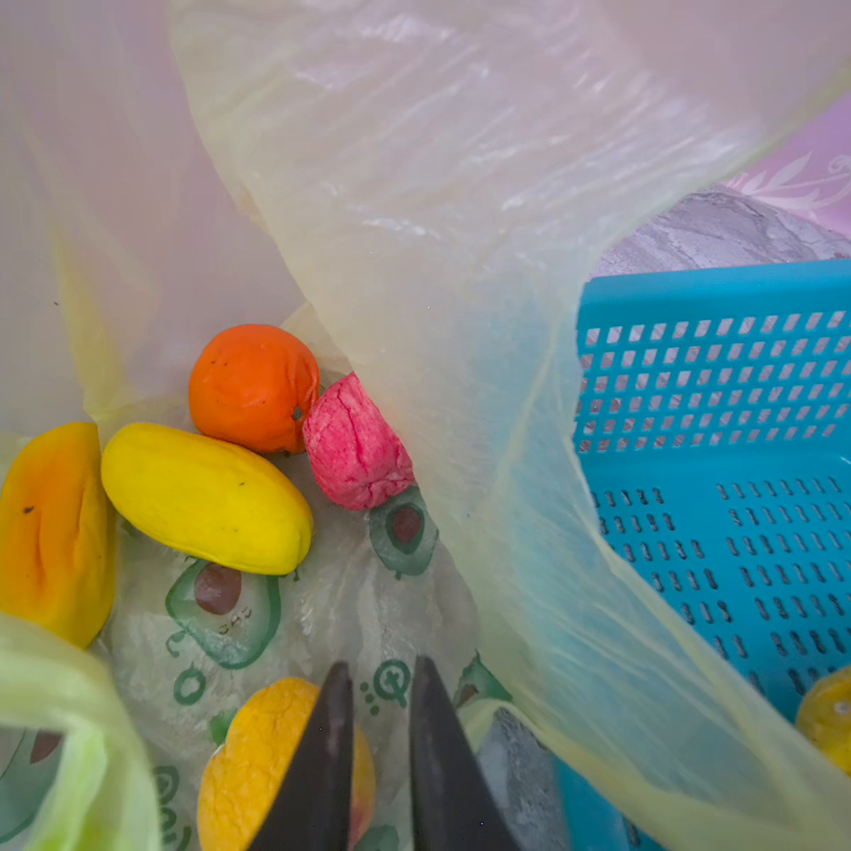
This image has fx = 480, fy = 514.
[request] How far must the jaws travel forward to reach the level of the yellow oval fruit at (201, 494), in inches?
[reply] Measured along the approach axis, the fingertips are short of the yellow oval fruit at (201, 494) by 5 in.
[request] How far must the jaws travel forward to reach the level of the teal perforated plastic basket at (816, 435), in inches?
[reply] Measured along the approach axis, the fingertips are short of the teal perforated plastic basket at (816, 435) by 7 in.
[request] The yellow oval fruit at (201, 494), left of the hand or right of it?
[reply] Relative to the gripper, the yellow oval fruit at (201, 494) is on the left.
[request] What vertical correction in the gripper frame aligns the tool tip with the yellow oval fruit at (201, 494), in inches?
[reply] For the arm to point straight at the yellow oval fruit at (201, 494), its up/down shift in the gripper frame is 2 in down.
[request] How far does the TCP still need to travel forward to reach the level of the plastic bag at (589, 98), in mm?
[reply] Moving straight along its axis, the tool tip reaches the level of the plastic bag at (589, 98) after 36 mm.
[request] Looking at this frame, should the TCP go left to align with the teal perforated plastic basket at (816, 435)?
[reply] no
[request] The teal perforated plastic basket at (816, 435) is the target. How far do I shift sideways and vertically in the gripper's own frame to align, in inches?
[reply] To center the teal perforated plastic basket at (816, 435) on the tool axis, the gripper moves 10 in right and 2 in down.
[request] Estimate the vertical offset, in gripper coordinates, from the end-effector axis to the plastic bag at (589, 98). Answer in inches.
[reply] The gripper's vertical error to the plastic bag at (589, 98), expressed in its own frame, is 4 in up.
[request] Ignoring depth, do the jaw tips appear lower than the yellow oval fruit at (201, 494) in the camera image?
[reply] Yes.
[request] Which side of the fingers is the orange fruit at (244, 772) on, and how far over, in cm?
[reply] Seen from the wrist camera, the orange fruit at (244, 772) is offset from the fingertips by 4 cm left.
